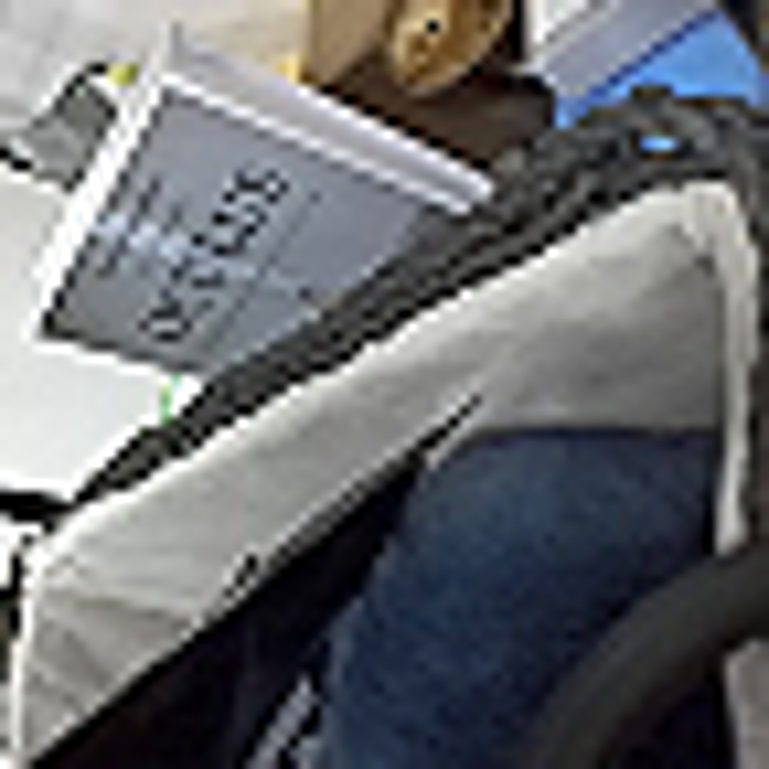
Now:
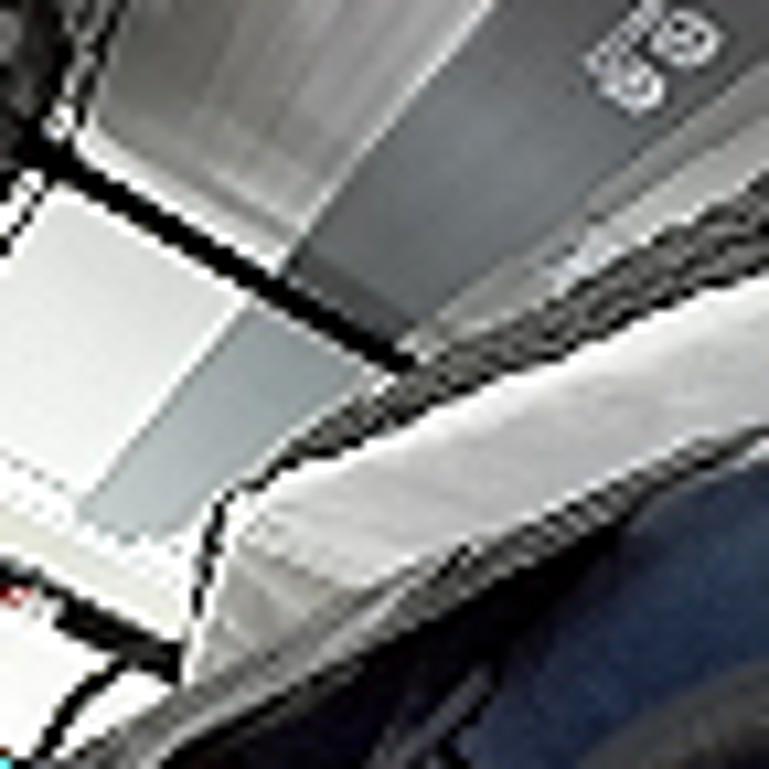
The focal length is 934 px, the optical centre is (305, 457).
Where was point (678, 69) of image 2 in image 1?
out of view
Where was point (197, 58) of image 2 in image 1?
out of view
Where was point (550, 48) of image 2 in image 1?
out of view
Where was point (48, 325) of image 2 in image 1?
out of view
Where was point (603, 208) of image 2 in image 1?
out of view
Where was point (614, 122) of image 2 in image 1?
out of view
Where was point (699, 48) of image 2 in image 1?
out of view
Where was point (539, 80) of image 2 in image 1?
out of view
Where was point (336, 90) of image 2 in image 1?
out of view
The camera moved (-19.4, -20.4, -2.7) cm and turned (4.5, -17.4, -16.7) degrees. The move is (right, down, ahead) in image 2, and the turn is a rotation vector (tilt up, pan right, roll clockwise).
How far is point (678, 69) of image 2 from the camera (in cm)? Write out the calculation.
Match in image 1: out of view, so can't triangulate
Depth ≈ 49.1 cm
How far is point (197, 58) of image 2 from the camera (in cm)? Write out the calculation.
Match in image 1: out of view, so can't triangulate
Depth ≈ 67.4 cm
